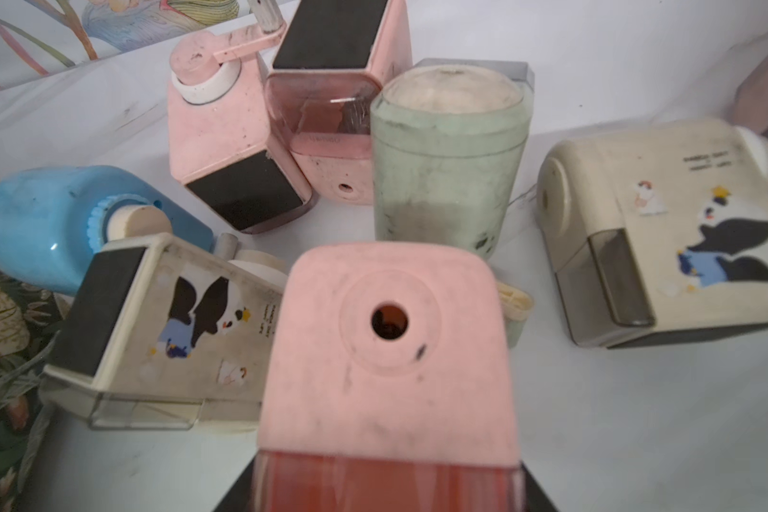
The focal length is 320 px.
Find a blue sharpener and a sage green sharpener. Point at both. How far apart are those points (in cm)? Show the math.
Blue sharpener: at (50, 223), depth ≈ 13.4 cm
Sage green sharpener: at (446, 163), depth ≈ 10.5 cm
Offset across the image ≈ 15.9 cm
Depth offset = 13.4 - 10.5 = 2.9 cm
Distance = sqrt(offset across the image^2 + depth offset^2) = sqrt(15.9^2 + 2.9^2) = 16.2 cm
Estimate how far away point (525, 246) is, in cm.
16.4
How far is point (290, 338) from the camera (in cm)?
6.9
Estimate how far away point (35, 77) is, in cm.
36.9
